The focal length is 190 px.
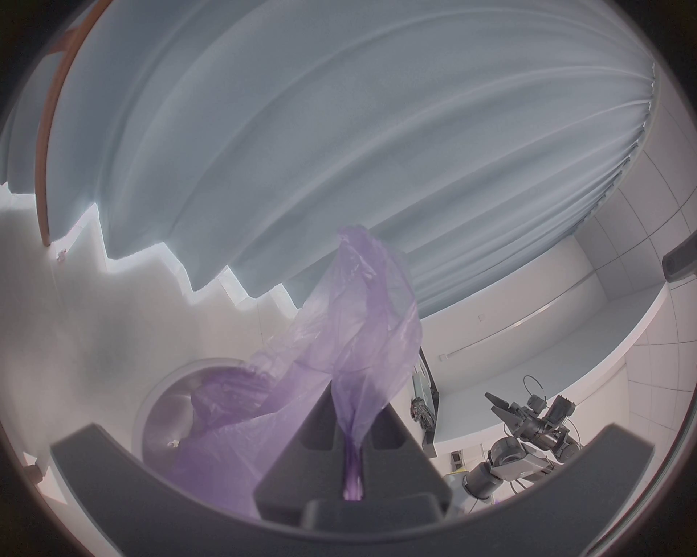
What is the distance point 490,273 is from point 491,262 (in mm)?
431

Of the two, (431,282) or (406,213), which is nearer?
(406,213)

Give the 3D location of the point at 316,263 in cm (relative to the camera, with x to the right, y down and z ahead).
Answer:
(-10.1, -4.9, 58.0)

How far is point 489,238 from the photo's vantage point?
2.358ft

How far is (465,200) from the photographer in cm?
46.6

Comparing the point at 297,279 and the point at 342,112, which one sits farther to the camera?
the point at 297,279

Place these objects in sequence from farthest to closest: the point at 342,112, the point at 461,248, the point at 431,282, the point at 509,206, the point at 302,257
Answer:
1. the point at 431,282
2. the point at 461,248
3. the point at 509,206
4. the point at 302,257
5. the point at 342,112

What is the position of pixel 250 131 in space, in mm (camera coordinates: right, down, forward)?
(-143, -215, 210)

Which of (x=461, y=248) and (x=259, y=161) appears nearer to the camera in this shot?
(x=259, y=161)

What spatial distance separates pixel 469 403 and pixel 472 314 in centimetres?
100.1

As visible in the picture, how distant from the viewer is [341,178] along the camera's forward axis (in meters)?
0.35

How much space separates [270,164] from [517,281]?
2614 mm

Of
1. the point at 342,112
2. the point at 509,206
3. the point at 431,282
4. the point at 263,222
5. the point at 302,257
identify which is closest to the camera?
the point at 342,112

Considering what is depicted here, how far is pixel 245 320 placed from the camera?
51.4 cm

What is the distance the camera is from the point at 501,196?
1.444 ft

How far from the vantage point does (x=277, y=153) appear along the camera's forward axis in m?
0.23

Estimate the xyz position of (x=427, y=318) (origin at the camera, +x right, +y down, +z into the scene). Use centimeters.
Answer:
(95.7, 47.8, 215.7)

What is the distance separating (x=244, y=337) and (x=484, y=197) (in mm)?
808

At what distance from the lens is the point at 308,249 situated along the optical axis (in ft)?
1.38

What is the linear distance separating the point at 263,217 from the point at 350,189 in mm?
186

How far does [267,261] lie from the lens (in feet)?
1.45

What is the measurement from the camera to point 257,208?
259 mm

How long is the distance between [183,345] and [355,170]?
53.0 centimetres
